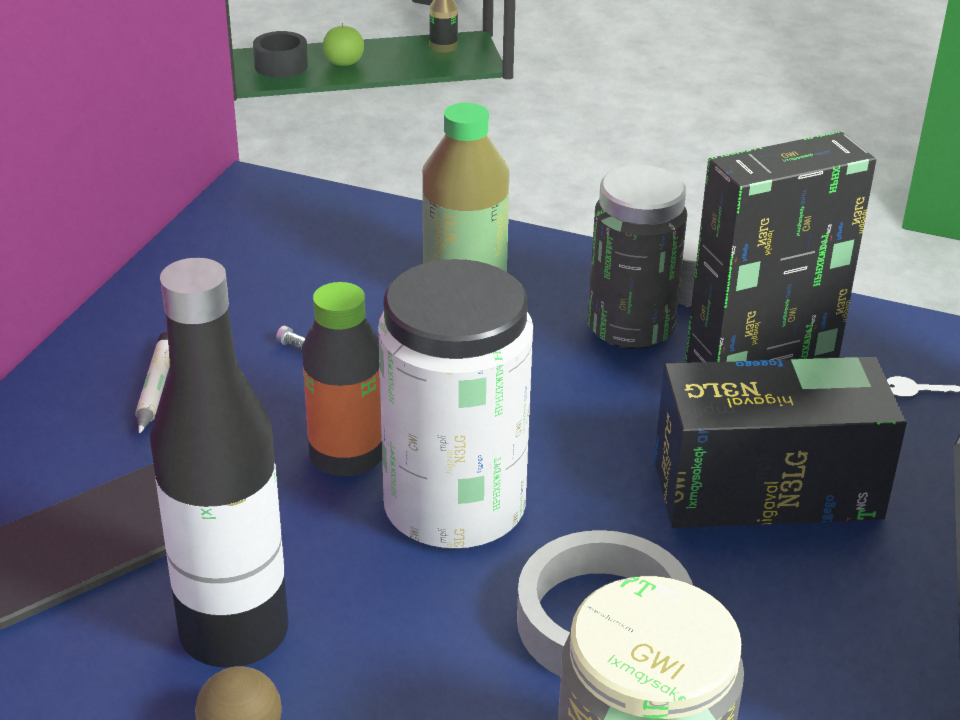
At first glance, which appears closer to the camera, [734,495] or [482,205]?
[734,495]

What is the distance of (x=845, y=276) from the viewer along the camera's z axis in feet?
3.220

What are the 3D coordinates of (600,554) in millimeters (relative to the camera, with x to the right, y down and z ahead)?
(68, 111, 881)

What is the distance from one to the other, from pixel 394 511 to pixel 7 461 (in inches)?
9.91

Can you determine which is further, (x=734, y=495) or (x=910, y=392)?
(x=910, y=392)

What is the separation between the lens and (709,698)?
0.669m

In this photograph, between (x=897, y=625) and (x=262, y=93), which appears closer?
(x=897, y=625)

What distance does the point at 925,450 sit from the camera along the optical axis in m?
0.982

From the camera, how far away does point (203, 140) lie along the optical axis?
4.001 feet

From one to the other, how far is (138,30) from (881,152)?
186.5 cm

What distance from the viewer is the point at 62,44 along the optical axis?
3.323 ft

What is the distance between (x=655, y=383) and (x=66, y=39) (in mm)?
450

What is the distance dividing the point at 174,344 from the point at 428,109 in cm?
213.0

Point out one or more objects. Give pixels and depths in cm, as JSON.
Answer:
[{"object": "jar", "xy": [637, 256], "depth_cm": 101.4}]

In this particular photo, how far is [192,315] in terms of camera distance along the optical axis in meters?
0.710

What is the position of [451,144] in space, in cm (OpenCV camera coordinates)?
(-1.9, -14.4, 103.6)

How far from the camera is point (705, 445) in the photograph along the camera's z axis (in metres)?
0.883

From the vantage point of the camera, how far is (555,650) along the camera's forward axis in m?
0.817
